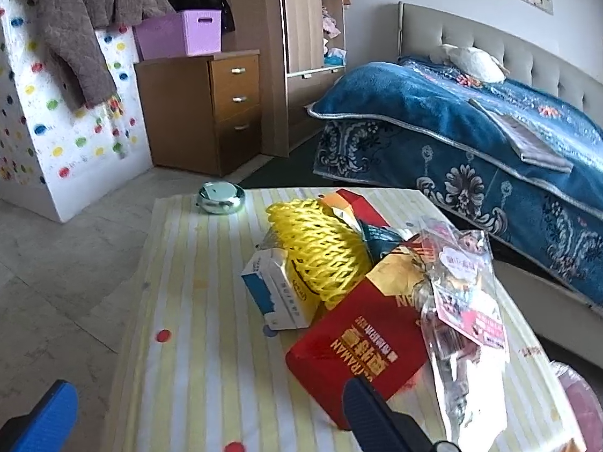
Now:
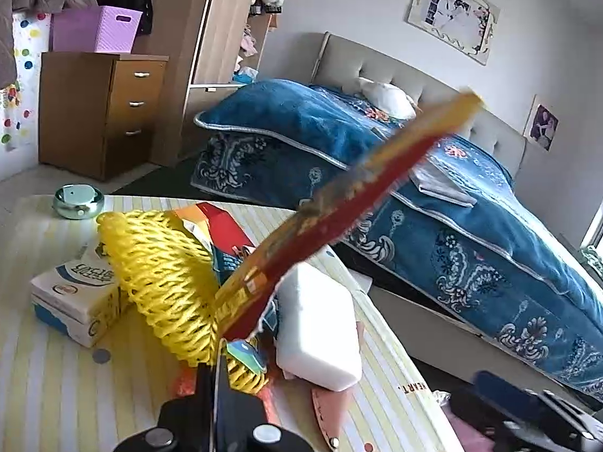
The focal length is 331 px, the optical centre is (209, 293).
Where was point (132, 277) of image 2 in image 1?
[306, 259]
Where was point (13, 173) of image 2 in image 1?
[129, 179]
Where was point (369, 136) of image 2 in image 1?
[469, 110]
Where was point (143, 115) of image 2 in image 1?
[248, 109]
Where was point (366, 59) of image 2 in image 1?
[444, 24]
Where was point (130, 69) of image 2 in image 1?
[225, 67]
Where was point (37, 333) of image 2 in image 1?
[209, 315]
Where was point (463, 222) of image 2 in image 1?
[564, 188]
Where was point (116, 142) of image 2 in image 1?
[226, 138]
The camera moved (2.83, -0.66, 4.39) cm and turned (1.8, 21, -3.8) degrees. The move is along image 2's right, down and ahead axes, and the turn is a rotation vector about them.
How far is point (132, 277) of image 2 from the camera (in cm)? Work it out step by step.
In image 1: (306, 259)
Lens distortion: small
Corrected for the turn = (306, 259) rotated by (-1.8, -21, 3.8) degrees = (184, 273)
Shift in x = 184 - 132 = 52 px
Pixels from centre = 184 - 209 = -25 px
Depth = (focal length * move right - pixels from centre * move ahead) / shift = (331 * 2.83 - (-25) * 4.39) / 52 = (936.73 - (-109.75)) / 52 = 1046.48 / 52 = 20.1 cm
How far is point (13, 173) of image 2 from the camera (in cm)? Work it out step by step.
In image 1: (129, 179)
Lens distortion: too large to triangulate
Depth ≈ 128.7 cm
